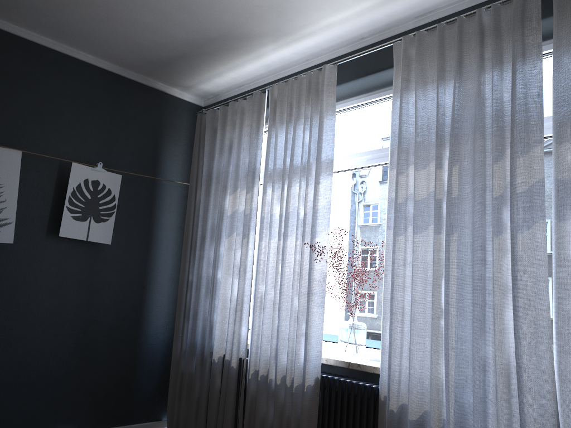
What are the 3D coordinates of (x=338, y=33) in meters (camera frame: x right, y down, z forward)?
(0.36, -1.28, 3.37)

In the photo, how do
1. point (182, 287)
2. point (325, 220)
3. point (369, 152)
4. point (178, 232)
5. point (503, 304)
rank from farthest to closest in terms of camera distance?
1. point (178, 232)
2. point (182, 287)
3. point (369, 152)
4. point (325, 220)
5. point (503, 304)

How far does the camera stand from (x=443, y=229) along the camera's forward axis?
256cm

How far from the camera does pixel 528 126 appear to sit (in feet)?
7.69

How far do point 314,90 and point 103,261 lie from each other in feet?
7.02

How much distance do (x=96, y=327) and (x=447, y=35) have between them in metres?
3.24

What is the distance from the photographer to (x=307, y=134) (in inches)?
134

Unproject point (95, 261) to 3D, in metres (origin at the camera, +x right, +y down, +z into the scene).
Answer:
(-1.51, 0.31, 3.92)

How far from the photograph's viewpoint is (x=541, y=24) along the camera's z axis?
2.40m

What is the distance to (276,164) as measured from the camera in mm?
3545

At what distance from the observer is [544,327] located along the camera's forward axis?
7.08 feet

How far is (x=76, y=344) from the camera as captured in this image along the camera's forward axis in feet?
12.4

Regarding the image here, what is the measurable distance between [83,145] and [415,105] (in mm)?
2580

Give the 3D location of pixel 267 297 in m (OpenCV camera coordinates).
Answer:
(-0.12, 0.52, 3.40)

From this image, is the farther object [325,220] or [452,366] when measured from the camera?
[325,220]

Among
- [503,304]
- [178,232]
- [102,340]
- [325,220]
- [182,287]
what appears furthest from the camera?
[178,232]

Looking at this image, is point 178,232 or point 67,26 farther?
point 178,232

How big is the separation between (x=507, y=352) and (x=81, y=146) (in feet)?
10.9

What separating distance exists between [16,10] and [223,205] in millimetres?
1979

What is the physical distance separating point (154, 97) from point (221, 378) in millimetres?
2473

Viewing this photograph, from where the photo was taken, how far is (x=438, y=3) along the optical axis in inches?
117

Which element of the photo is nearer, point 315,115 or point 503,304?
point 503,304

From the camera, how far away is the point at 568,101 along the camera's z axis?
2.25 metres
